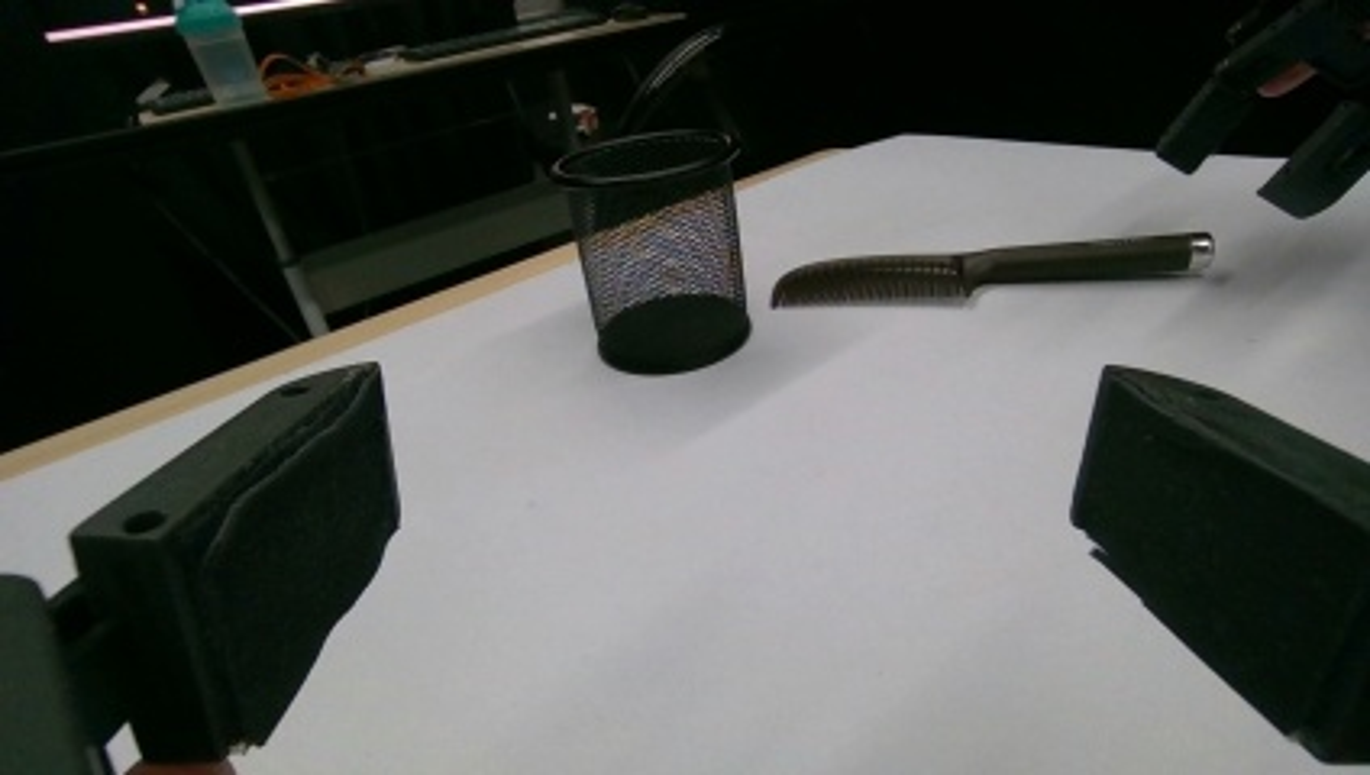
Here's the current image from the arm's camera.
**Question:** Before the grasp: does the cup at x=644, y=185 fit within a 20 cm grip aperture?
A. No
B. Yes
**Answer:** B

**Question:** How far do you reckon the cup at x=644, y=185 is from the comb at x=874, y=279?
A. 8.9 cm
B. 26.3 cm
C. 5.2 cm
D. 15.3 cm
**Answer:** D

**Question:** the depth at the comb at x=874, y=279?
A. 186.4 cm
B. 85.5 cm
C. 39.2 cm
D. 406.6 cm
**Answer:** C

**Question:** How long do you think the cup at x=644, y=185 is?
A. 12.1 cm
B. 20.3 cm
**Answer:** A

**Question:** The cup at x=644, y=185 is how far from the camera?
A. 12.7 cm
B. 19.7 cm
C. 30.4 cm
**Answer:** C

